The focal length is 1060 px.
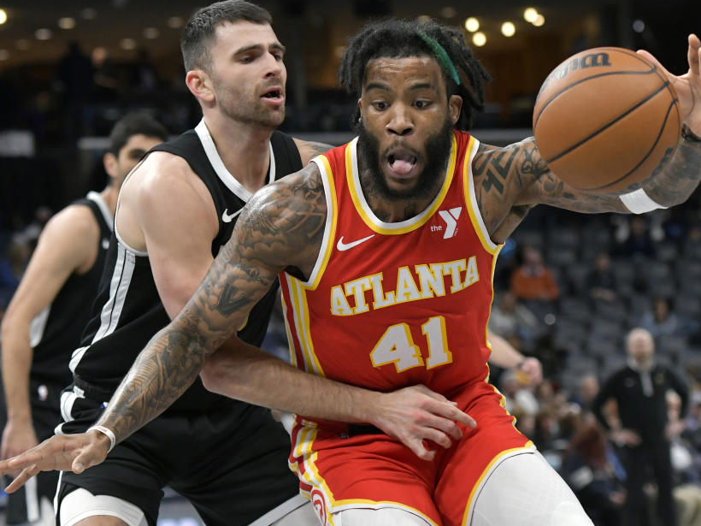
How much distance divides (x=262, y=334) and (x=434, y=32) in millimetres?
1215

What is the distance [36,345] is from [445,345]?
2.25 metres

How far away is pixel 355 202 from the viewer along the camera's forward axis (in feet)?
9.99

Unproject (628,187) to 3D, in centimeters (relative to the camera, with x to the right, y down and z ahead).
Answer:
(77, -21, 290)

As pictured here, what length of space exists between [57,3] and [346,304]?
60.5 feet

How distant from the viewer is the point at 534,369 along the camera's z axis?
227 inches

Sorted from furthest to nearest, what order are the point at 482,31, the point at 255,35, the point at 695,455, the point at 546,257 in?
the point at 482,31 > the point at 546,257 > the point at 695,455 > the point at 255,35

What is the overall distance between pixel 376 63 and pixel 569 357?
1108 centimetres

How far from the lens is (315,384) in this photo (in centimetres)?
309

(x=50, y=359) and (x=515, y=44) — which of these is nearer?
(x=50, y=359)

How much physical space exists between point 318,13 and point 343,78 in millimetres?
19517

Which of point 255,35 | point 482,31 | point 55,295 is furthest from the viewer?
point 482,31

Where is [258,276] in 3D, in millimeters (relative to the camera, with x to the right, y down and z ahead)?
(-262, 39, 3030)

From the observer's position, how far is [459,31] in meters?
3.33

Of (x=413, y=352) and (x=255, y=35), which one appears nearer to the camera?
(x=413, y=352)

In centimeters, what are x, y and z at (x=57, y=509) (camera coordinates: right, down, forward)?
(-94, 79, 343)

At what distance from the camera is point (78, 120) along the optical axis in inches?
698

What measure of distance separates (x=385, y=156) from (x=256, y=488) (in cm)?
127

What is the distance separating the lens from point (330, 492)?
3.00 metres

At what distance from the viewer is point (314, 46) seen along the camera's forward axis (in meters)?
22.7

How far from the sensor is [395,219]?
10.0ft

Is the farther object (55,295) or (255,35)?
(55,295)

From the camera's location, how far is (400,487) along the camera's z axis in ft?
9.62
